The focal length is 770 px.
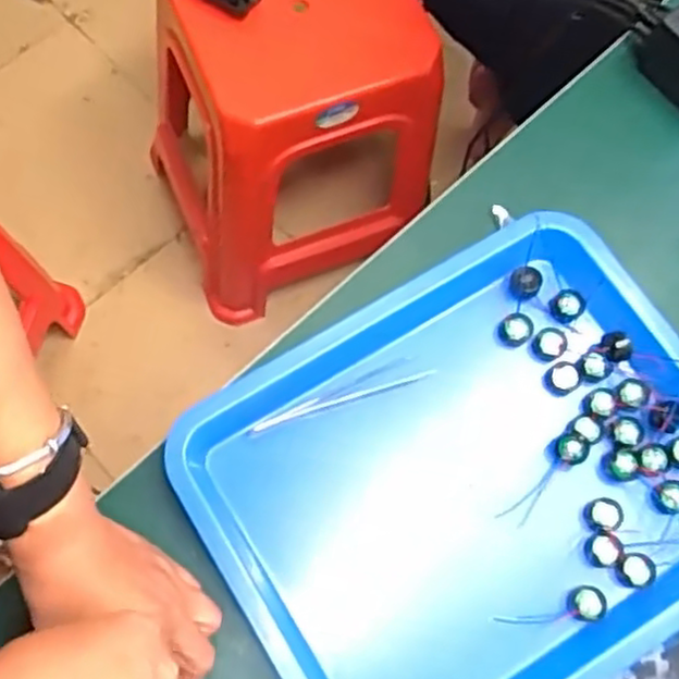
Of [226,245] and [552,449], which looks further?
[226,245]

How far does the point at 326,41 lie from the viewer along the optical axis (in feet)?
3.128

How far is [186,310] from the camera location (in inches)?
52.95

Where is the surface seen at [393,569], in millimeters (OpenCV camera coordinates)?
(36, 159, 539)

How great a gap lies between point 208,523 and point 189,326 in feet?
2.970

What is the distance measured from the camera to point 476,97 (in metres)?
1.449

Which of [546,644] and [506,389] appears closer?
[546,644]

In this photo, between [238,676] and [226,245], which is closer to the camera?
[238,676]

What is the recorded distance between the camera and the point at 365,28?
3.146 feet

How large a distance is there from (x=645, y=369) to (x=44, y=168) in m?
1.260

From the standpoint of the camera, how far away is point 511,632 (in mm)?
508

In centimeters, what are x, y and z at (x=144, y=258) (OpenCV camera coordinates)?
(-35.1, -14.5, 135.8)

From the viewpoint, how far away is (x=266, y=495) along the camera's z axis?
0.540 meters

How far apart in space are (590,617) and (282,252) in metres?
0.789

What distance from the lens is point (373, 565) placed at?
541 mm

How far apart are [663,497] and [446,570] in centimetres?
14.5

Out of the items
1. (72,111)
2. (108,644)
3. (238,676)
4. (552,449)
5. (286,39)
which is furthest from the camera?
(72,111)

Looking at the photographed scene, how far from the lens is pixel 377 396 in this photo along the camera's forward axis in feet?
1.766

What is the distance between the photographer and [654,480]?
1.716ft

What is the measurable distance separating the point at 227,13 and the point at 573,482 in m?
0.728

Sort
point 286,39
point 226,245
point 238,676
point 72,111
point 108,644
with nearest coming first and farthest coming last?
1. point 108,644
2. point 238,676
3. point 286,39
4. point 226,245
5. point 72,111

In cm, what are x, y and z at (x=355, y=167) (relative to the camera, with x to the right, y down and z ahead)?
(2.7, -34.0, 154.8)

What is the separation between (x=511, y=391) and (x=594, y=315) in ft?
0.248
